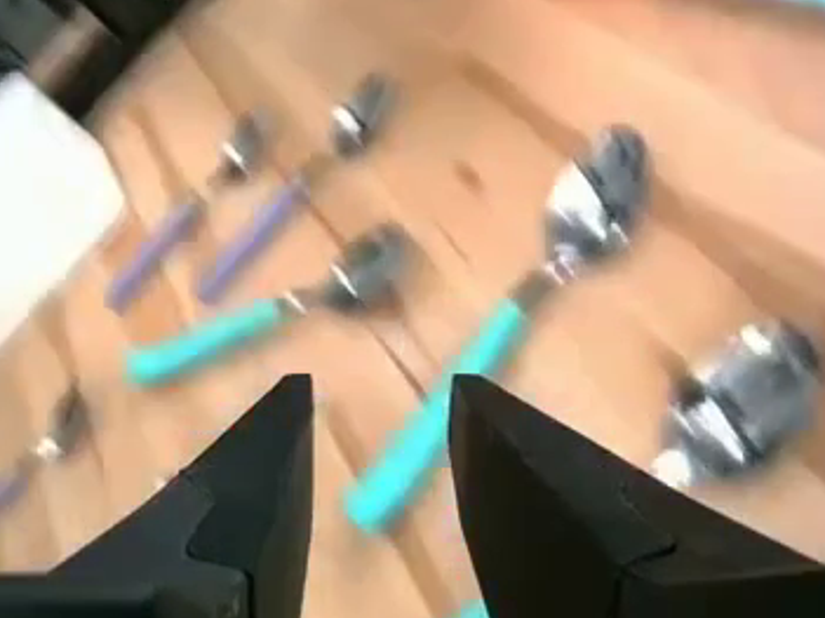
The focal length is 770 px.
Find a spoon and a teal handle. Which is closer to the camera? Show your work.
Spoon: at (598, 196), depth ≈ 30.6 cm
Teal handle: at (170, 358), depth ≈ 42.9 cm
Comparison: 30.6 < 42.9
Closer: spoon
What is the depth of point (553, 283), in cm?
31.8
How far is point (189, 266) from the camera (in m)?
0.478
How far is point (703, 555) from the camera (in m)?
0.061
